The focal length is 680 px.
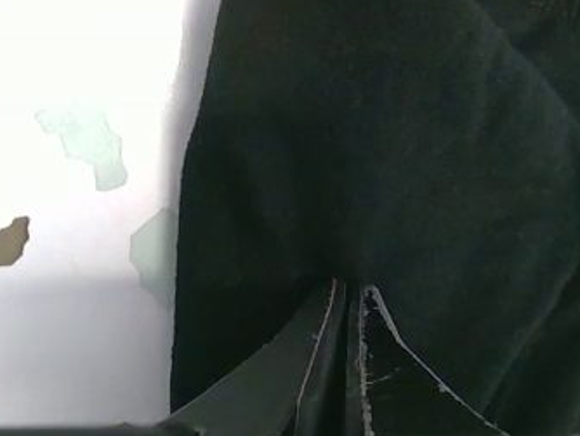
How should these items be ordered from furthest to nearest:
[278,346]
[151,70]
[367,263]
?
1. [367,263]
2. [151,70]
3. [278,346]

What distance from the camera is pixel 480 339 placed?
0.168 meters

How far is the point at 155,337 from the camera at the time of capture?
0.461 feet

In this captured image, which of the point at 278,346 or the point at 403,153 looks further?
the point at 403,153

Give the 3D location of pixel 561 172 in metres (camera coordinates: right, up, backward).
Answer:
(0.069, 0.011, -0.164)

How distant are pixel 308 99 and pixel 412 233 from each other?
4.0 centimetres

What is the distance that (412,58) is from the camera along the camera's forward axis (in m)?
0.137

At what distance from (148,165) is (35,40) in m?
0.029

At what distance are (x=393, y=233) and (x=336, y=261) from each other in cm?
1.4

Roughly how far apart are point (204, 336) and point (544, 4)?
11.3cm

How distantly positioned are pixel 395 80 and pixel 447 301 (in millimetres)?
56

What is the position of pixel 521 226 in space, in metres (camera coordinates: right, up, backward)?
(0.058, -0.002, -0.163)

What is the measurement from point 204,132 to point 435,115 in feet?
0.161

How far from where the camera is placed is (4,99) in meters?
0.119

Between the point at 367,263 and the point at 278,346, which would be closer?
the point at 278,346

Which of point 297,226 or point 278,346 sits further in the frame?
point 297,226

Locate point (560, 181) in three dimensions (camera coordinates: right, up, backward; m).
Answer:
(0.069, 0.009, -0.165)

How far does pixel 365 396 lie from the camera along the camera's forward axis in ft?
0.281

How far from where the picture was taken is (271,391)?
0.089 meters

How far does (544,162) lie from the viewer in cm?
16.0

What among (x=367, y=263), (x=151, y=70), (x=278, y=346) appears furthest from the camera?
(x=367, y=263)

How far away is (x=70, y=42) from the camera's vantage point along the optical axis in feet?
0.398

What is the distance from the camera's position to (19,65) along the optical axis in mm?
119
